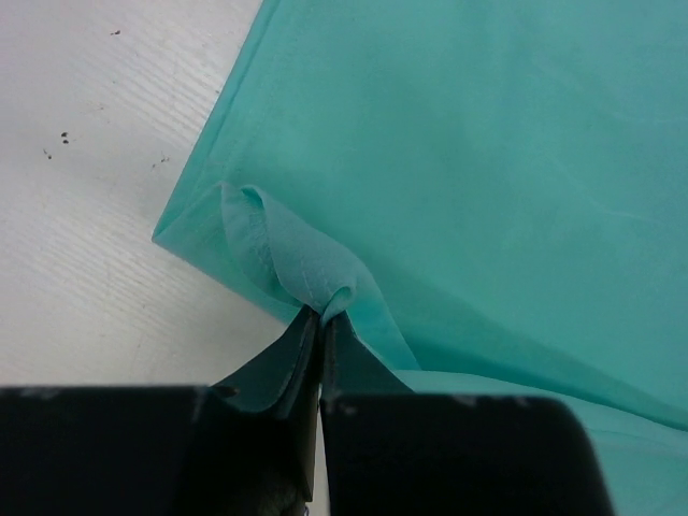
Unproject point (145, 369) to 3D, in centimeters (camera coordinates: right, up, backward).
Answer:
(-10.0, -5.4, -21.4)

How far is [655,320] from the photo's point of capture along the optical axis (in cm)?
26.8

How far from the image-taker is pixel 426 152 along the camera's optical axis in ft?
0.724

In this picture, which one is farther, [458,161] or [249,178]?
[458,161]

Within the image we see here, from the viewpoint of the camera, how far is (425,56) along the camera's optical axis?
21.1 centimetres

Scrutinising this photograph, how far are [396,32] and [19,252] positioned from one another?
0.205 m

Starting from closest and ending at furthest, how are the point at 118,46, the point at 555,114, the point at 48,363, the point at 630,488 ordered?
the point at 118,46 < the point at 48,363 < the point at 555,114 < the point at 630,488

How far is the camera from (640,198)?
25.2 cm

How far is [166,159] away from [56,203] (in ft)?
0.173

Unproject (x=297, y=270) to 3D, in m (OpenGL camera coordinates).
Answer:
(-0.019, -0.003, -0.182)

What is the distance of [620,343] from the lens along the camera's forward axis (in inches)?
10.52

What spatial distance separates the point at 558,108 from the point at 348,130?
119 mm

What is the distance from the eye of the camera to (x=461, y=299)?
24.1cm

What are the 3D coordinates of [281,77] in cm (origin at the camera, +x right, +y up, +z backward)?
(-2.9, 8.8, -19.9)

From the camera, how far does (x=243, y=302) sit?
0.217 m

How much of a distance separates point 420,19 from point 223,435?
222 millimetres

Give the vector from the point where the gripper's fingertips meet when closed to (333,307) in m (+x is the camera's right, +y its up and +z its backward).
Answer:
(0.002, 0.003, 0.013)

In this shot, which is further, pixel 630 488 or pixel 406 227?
pixel 630 488

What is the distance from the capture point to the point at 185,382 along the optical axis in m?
0.219

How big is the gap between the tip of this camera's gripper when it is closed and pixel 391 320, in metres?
0.093

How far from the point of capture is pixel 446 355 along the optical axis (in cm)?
24.7

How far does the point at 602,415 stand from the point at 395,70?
0.815ft

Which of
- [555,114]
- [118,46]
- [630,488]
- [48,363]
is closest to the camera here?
[118,46]

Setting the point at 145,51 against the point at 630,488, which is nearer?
the point at 145,51

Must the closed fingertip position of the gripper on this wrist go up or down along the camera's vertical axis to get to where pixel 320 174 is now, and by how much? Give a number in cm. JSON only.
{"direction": "up", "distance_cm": 6.1}

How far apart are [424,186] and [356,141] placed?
0.142ft

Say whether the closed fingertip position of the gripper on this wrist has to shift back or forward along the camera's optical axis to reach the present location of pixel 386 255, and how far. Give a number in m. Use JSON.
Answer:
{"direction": "forward", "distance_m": 0.078}
